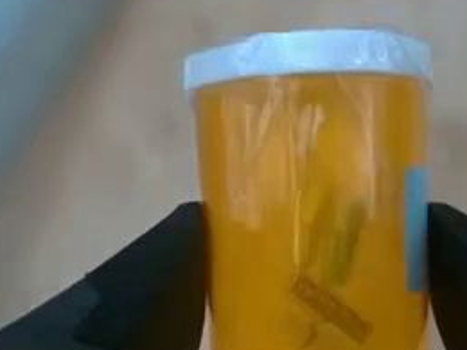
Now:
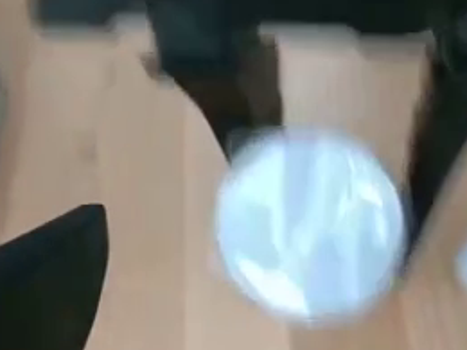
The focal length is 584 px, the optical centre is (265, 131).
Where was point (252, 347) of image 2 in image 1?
hidden
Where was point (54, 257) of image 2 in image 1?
on the gripper
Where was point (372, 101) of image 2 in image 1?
out of view
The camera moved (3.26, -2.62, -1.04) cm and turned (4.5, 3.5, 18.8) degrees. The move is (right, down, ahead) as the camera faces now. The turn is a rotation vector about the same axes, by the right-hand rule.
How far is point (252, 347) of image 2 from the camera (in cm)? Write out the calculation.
Same point in image 1: hidden, so can't triangulate
Depth: about 24.6 cm
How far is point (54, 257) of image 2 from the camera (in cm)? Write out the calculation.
Same point in image 1: it moves with the camera, so can't triangulate
Depth: about 8.5 cm
